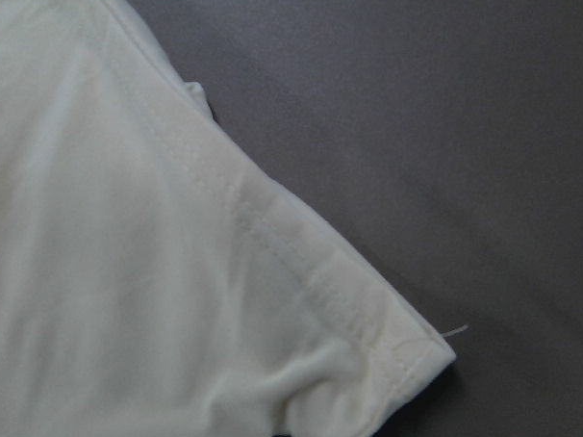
**How far does the camera sit from point column 515, row 427? Answer in millimetres. Leave out the unit.**
141

**Report the depth value at point column 302, row 75. Answer in millimetres. Leave out the unit.**
170

**How far would I have to move to get from point column 418, row 27 to point column 470, row 324 in a straight line? Answer in millimetres. Leave out the unit.**
109

